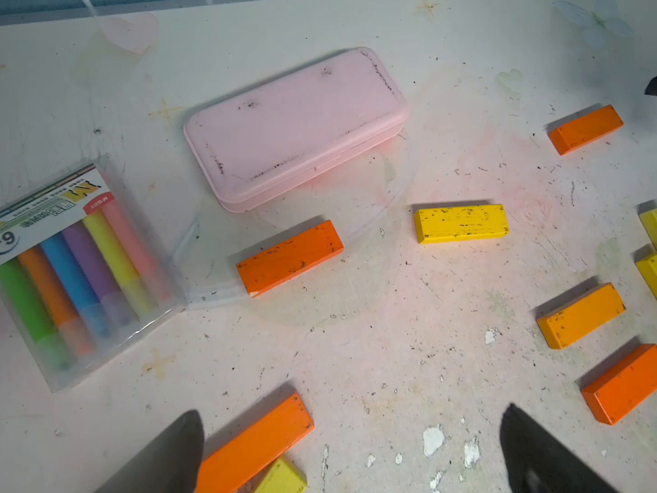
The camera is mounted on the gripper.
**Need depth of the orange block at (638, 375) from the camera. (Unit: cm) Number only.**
27.8

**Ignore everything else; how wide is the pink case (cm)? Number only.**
9.1

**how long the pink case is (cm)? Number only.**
19.3

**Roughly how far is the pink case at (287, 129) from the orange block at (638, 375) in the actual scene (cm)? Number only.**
38.4

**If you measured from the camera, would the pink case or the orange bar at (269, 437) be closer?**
orange bar

